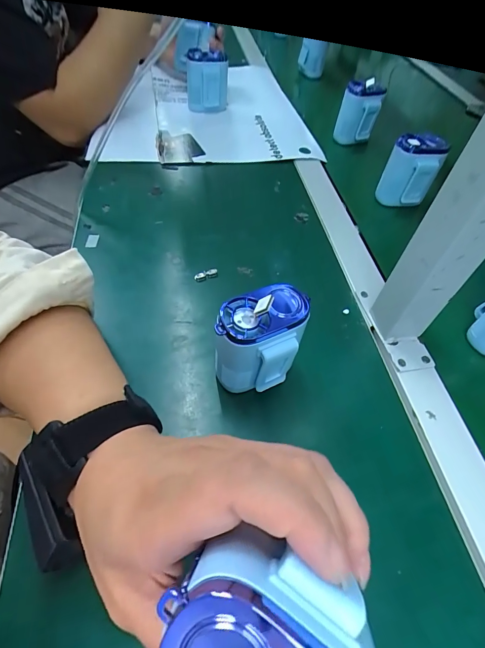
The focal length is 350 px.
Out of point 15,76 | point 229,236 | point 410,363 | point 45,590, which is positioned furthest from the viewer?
point 15,76

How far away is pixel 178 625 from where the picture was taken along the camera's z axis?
95mm

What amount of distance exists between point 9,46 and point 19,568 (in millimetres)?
529

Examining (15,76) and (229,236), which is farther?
(15,76)

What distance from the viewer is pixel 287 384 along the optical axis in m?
0.292

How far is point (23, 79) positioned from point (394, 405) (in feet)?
1.916

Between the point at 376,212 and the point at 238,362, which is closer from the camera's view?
the point at 238,362

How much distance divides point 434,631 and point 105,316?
341 mm

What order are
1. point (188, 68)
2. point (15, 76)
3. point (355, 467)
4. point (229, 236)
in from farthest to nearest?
1. point (188, 68)
2. point (15, 76)
3. point (229, 236)
4. point (355, 467)

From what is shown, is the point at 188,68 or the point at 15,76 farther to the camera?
the point at 188,68

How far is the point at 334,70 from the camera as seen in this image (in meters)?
0.738

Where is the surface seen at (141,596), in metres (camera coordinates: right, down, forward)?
(-0.038, 0.103, 0.132)

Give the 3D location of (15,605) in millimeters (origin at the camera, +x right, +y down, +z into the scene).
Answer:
(-124, 154, 190)

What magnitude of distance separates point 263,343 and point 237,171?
0.337 m

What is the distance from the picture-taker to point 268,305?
0.227m

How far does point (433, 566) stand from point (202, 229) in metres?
0.364

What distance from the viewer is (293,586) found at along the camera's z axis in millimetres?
104

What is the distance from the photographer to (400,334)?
328mm

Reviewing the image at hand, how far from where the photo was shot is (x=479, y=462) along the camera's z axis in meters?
0.281

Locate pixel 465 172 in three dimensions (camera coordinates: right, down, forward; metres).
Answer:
(0.144, -0.097, 0.224)

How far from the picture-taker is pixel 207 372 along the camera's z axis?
29.7cm

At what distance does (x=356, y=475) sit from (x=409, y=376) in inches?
4.27

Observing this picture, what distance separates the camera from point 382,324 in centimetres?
33.2
